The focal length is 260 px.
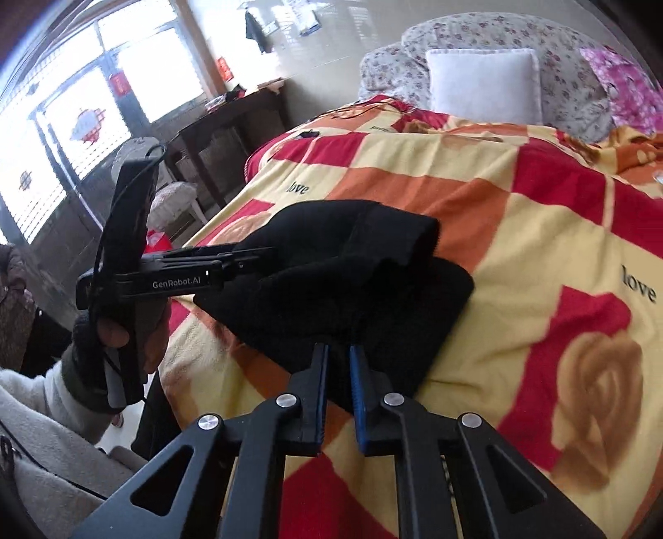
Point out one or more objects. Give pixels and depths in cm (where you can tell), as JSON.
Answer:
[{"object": "pants", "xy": [340, 282], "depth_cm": 15.7}, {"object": "dark table", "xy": [232, 124]}]

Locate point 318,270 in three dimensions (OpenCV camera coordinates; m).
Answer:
(-0.012, -0.009, 0.159)

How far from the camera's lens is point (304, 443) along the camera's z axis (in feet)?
0.212

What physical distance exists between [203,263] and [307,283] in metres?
0.070

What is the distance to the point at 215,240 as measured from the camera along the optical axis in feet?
1.280

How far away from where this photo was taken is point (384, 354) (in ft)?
0.488

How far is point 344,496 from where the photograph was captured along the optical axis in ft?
0.366

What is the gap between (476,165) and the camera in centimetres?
24.3

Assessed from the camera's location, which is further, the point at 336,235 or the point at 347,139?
the point at 347,139

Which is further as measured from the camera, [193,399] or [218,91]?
[218,91]

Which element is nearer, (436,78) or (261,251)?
(261,251)

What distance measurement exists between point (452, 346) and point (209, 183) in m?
1.795

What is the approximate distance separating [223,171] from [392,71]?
2.094m

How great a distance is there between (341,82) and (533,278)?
1.643 meters

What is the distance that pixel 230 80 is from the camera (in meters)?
1.744

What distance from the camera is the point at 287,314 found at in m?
0.169

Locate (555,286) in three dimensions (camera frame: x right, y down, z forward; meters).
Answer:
(0.179, 0.002, 0.152)

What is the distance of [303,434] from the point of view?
6.7cm
